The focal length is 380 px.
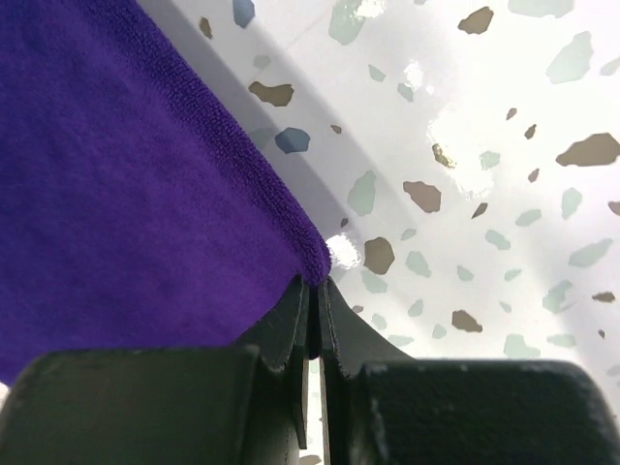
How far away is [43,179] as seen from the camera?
0.185 m

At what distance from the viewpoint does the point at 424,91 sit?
0.158 metres

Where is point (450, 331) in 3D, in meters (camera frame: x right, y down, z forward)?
(0.073, 0.051, 0.209)

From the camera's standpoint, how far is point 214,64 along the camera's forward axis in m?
0.163

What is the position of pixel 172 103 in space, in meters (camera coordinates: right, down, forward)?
(-0.058, -0.054, 0.151)

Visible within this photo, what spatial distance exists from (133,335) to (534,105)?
0.239 metres

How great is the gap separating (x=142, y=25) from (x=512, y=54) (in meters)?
0.142

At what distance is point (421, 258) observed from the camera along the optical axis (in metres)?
0.191

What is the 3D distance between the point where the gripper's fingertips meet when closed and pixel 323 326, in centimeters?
5.6

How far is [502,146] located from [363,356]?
130 mm

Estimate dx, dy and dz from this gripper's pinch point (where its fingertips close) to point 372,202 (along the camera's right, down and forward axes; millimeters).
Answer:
(27, -35, 33)

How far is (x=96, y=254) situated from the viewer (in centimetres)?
20.2

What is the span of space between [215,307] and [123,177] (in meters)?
0.079

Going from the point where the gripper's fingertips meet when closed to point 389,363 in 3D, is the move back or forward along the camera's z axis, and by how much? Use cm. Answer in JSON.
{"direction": "back", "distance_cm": 11.6}

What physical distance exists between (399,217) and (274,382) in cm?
14.9

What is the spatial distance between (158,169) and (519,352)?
21.0 cm

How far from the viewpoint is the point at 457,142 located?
0.541ft

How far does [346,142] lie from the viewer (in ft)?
0.561

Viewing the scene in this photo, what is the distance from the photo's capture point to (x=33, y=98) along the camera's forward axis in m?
0.167

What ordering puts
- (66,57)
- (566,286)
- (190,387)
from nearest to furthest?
1. (190,387)
2. (66,57)
3. (566,286)

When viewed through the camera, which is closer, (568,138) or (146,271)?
(568,138)

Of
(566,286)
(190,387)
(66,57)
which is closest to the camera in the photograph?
(190,387)

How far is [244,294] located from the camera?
190mm

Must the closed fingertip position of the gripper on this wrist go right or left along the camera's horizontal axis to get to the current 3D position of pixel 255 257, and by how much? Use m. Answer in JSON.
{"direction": "left", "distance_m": 0.027}

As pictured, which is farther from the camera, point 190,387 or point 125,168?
point 125,168

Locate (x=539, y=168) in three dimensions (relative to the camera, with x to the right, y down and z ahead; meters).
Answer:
(0.097, -0.031, 0.165)

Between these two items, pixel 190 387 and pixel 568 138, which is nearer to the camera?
pixel 190 387
